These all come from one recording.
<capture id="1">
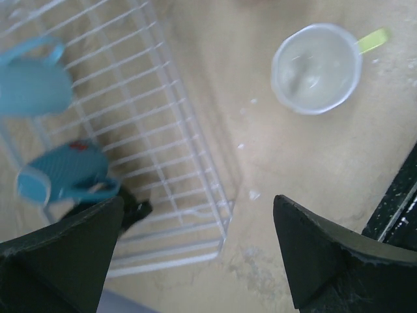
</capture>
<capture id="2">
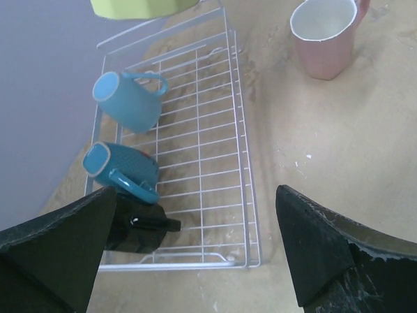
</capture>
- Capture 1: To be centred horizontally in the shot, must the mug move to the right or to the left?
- Right.
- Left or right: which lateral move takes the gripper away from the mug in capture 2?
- Left.
